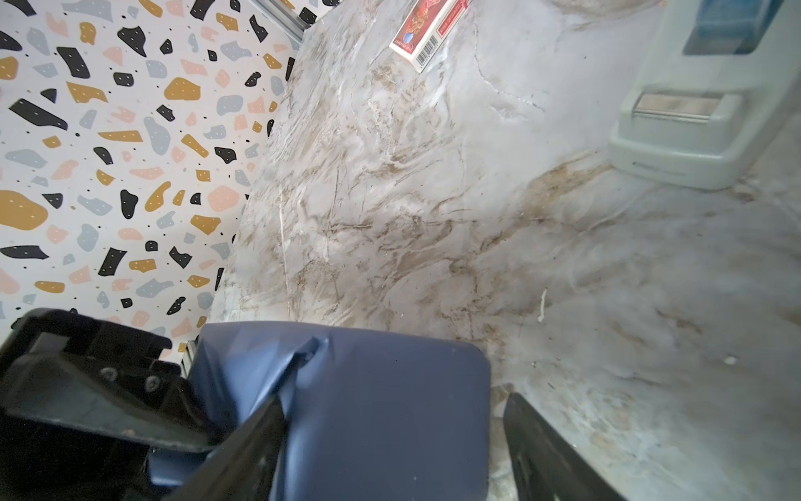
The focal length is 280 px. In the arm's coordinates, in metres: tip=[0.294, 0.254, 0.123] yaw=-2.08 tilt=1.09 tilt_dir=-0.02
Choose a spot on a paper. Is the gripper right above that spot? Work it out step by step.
Paper: pixel (381, 425)
Where the gripper would land: (512, 397)
Offset right in the picture ≈ -0.014 m
Offset up in the picture ≈ -0.006 m
Picture right, in the arm's axes = (cos(yaw), sin(yaw)) = (cos(-2.08), sin(-2.08)) = (-0.487, -0.873)
Picture up, in the arm's axes = (-sin(yaw), cos(yaw)) = (0.873, -0.487)
Move = offset right · picture right + offset up · picture up = -0.014 · (-0.487, -0.873) + (-0.006) · (0.873, -0.487) = (0.002, 0.015) m
New position = tip + move = (0.294, 0.254) + (0.002, 0.015) = (0.296, 0.269) m
Length of the move = √(0.002² + 0.015²) = 0.015 m
Lined up (within 0.02 m)? 0.015 < 0.02, so yes
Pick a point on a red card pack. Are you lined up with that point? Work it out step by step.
Red card pack: pixel (426, 34)
Where the gripper would land: (512, 397)
Offset right in the picture ≈ -0.019 m
Offset up in the picture ≈ 0.308 m
Picture right, in the arm's axes = (cos(yaw), sin(yaw)) = (cos(-2.08), sin(-2.08)) = (-0.487, -0.873)
Picture up, in the arm's axes = (-sin(yaw), cos(yaw)) = (0.873, -0.487)
Move = offset right · picture right + offset up · picture up = -0.019 · (-0.487, -0.873) + 0.308 · (0.873, -0.487) = (0.278, -0.133) m
New position = tip + move = (0.294, 0.254) + (0.278, -0.133) = (0.572, 0.121) m
Length of the move = √(0.278² + (-0.133)²) = 0.308 m
Lined up (within 0.02 m)? 0.308 ≥ 0.02, so no
